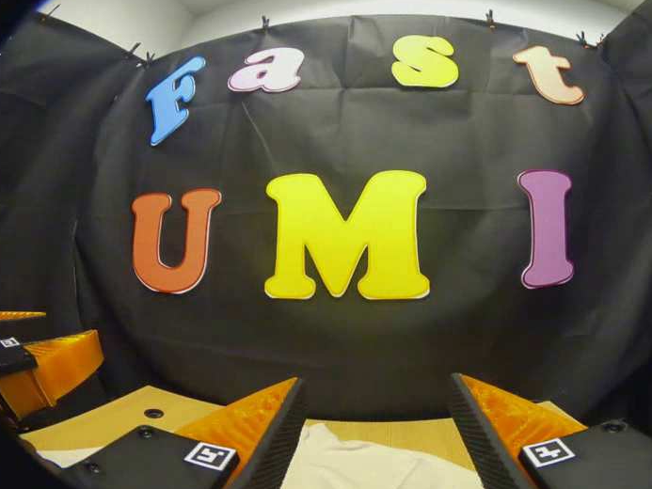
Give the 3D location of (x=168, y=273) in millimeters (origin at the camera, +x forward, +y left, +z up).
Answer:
(742, 433, -86)

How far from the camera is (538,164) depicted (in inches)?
22.42

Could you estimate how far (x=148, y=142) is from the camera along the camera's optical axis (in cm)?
81.8

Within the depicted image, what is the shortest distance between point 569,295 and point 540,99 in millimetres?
608

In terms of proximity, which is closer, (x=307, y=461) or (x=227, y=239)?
(x=307, y=461)

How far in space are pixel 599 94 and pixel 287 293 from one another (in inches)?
44.69

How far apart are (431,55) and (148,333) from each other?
4.057 feet

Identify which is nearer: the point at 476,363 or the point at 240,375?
the point at 476,363

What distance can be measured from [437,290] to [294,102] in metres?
0.647

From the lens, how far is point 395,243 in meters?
0.618

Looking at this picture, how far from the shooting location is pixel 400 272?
0.610 meters

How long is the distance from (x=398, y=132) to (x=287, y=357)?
65.3 centimetres

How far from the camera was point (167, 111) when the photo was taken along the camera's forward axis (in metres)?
0.826

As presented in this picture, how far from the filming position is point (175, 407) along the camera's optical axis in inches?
24.73

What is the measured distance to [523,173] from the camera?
0.571 meters

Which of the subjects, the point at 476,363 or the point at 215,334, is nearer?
the point at 476,363

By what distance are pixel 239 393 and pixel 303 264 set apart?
42.2cm

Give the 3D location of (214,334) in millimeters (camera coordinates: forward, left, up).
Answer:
(695, 287, -251)

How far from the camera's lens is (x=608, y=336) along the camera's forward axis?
18.36 inches

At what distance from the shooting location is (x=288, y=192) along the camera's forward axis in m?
0.685

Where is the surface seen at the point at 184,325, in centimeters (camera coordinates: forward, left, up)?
(71.4, 38.3, -23.9)
